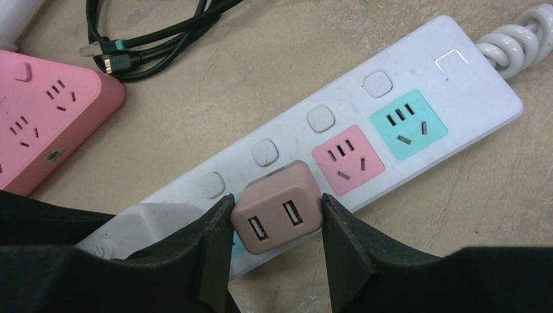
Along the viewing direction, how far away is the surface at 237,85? About 22.7 centimetres from the camera.
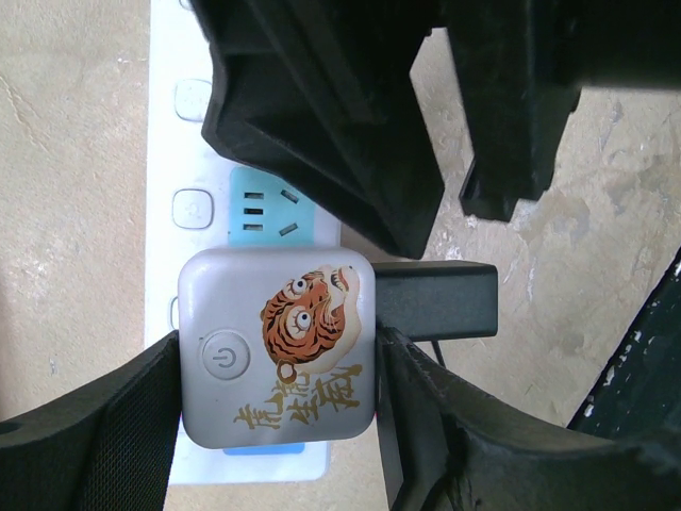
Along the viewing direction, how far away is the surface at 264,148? About 12.4 centimetres from the camera.
